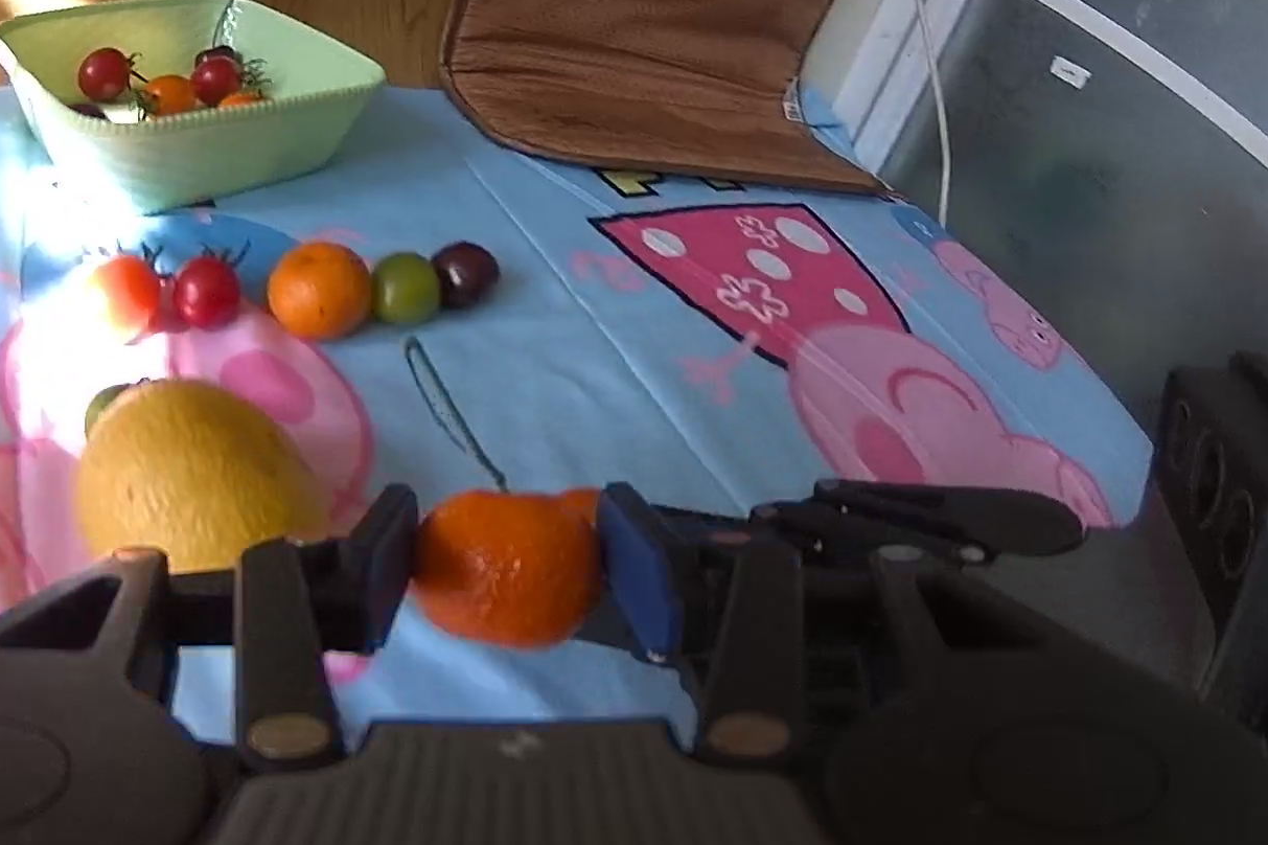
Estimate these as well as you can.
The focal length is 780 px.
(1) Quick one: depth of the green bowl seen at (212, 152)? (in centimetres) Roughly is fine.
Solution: The camera is 31 centimetres from the green bowl seen at (212, 152).
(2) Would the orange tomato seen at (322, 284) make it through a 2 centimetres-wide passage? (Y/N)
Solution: N
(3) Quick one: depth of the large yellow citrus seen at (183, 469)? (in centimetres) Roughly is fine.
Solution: I'd say 16 centimetres.
